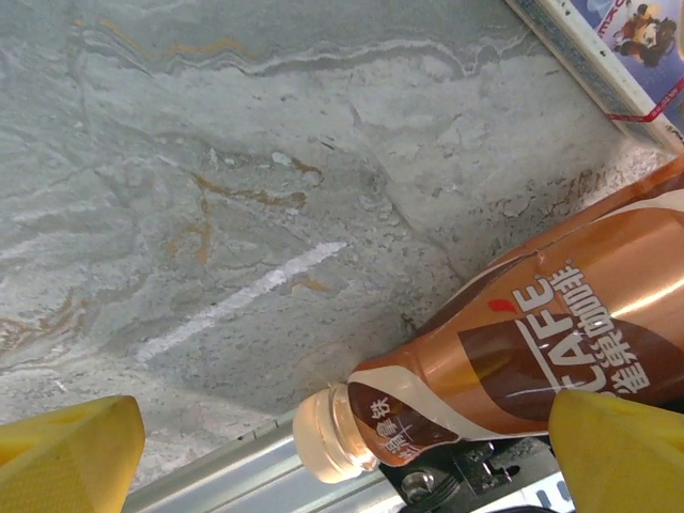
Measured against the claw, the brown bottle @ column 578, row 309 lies right.
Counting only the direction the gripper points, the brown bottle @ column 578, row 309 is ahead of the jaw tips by 2.2cm.
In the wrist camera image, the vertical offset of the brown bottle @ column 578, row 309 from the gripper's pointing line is 1.3cm up.
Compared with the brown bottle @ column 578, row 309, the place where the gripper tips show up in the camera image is lower.
